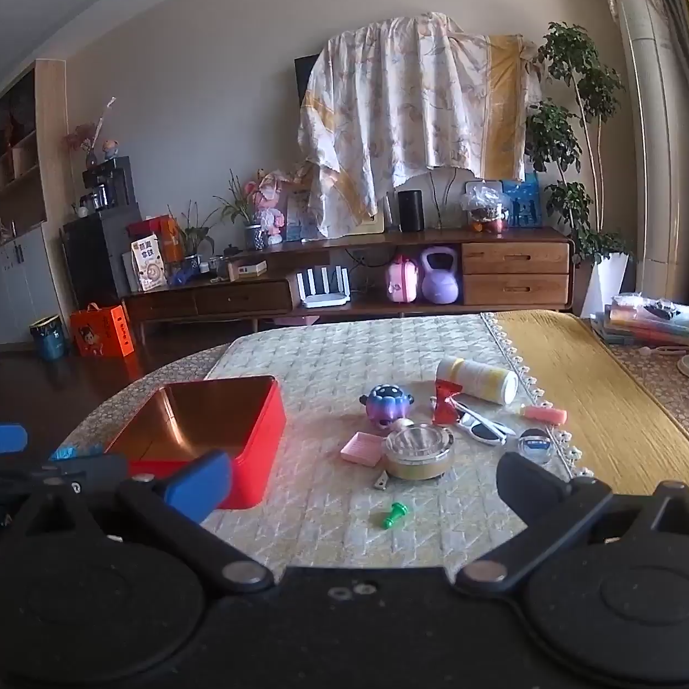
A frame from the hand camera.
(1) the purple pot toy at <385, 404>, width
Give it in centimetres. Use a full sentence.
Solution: The breadth of the purple pot toy at <385, 404> is about 5.3 cm.
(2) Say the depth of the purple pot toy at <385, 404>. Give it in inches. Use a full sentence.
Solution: The purple pot toy at <385, 404> appears at a camera distance of 18.7 in.
